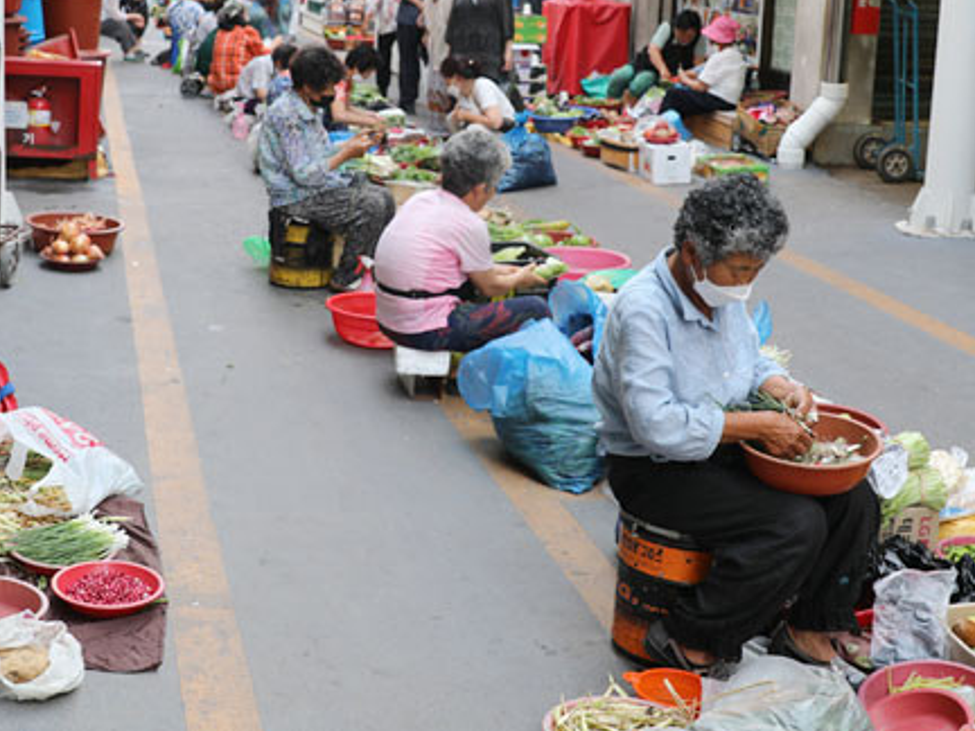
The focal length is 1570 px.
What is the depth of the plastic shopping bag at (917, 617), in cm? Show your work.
Edges: (912, 569), (912, 661)
Actual size ~ 25.1 cm
Size in the image = 661 - 569 = 92 px
Depth = focal length * actual size / size in the image = 1570 * 25.1 / 92 = 428.3 cm
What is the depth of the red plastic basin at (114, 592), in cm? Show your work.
Edges: (51, 593), (163, 582)
Actual size ~ 33.0 cm
Size in the image = sqrt((163 - 51)**2 + (593 - 582)**2) = 113 px
Depth = focal length * actual size / size in the image = 1570 * 33.0 / 113 = 458.5 cm
